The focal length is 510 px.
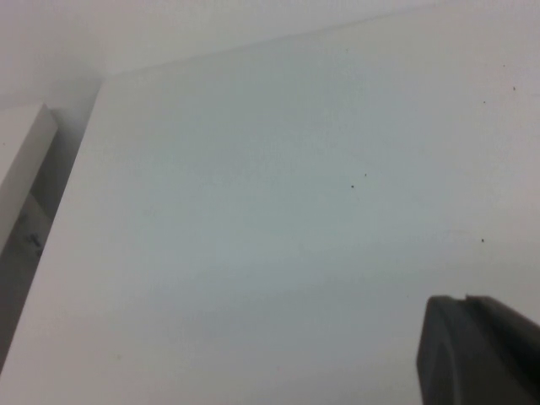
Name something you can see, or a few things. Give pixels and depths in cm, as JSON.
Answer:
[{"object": "white block", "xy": [21, 159], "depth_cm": 45.6}]

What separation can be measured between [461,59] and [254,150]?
7.59 inches

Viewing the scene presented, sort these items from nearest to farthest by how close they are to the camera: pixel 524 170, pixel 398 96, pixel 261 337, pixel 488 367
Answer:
pixel 488 367 < pixel 261 337 < pixel 524 170 < pixel 398 96

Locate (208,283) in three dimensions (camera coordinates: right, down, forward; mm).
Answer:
(-32, 44, 298)

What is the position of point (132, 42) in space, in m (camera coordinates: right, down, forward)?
(-0.129, -0.164, 0.505)

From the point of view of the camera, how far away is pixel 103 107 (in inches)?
18.89

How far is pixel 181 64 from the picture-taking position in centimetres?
51.5

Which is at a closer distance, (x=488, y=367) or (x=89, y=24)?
(x=488, y=367)

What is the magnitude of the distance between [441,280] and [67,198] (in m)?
0.269

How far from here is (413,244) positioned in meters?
0.292

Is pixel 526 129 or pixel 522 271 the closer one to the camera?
pixel 522 271

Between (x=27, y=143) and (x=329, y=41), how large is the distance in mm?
297

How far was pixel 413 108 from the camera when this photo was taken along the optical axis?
15.34 inches

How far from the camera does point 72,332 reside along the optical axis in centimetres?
28.9

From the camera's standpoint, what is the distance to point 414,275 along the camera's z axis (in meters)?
0.276

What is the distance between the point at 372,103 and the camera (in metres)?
0.404

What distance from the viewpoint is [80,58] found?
1.672 feet

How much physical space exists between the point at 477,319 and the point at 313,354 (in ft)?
0.528
